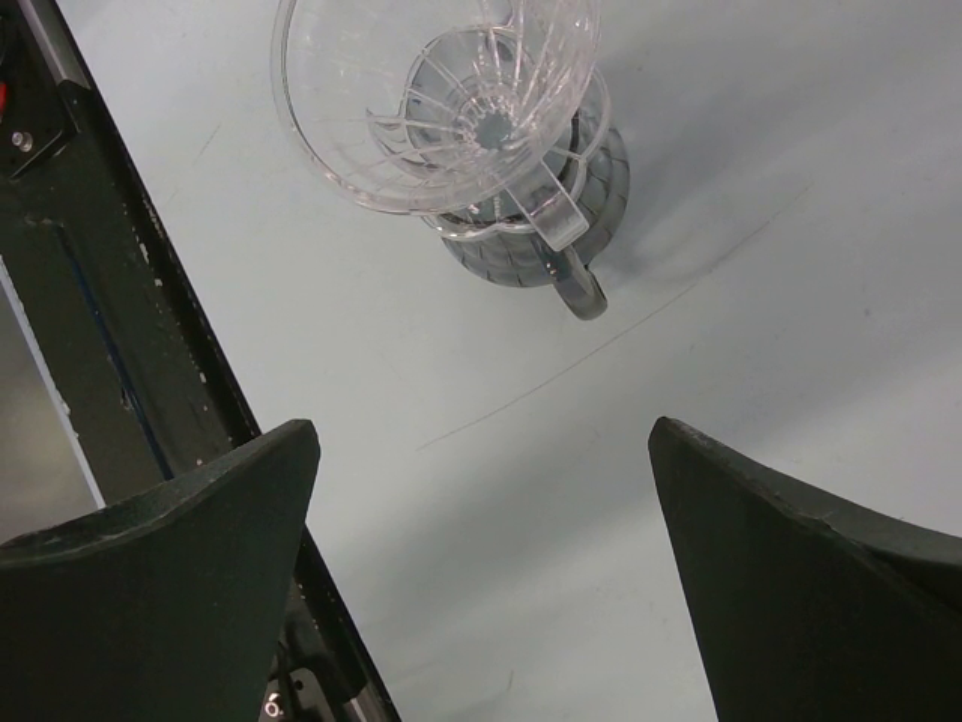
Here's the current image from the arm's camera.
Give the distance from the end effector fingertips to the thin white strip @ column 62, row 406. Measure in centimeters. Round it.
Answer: 43cm.
